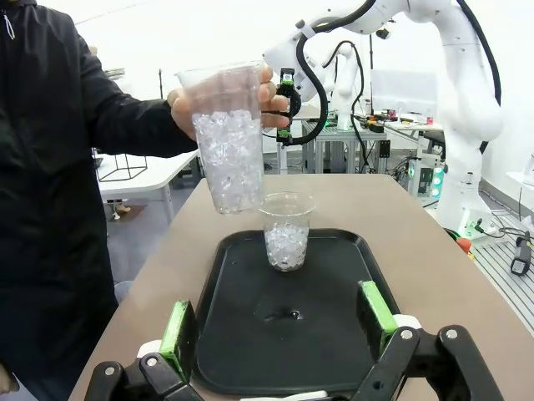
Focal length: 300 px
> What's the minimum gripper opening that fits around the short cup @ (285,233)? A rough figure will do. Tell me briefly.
7 cm or so.
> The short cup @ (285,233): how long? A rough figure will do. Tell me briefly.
Roughly 13 cm at its longest.
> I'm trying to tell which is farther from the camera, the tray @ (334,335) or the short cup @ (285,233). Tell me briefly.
The farther one is the short cup.
